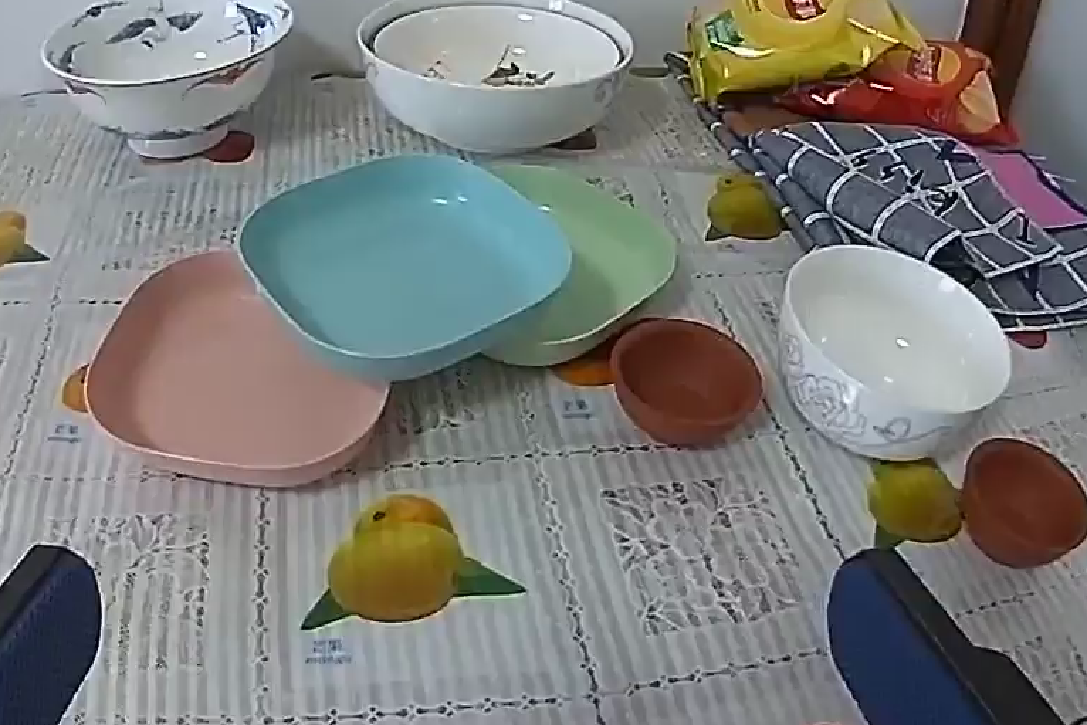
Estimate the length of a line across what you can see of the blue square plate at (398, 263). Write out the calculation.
Real span ≈ 13.6 cm
Edges: (283, 314), (535, 204)
Apparent span = √((535 - 283)² + (314 - 204)²) = 275 px
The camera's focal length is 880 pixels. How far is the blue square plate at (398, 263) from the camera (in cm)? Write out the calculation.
Distance from the camera = focal length × real span / apparent span = 880 × 13.6 / 275 = 43.5 cm
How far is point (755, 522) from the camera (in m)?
0.36
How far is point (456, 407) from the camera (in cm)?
40.9
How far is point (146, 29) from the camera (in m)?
0.62
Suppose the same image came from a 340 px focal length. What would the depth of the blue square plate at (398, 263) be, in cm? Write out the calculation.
Distance from the camera = focal length × real span / apparent span = 340 × 13.6 / 275 = 16.8 cm
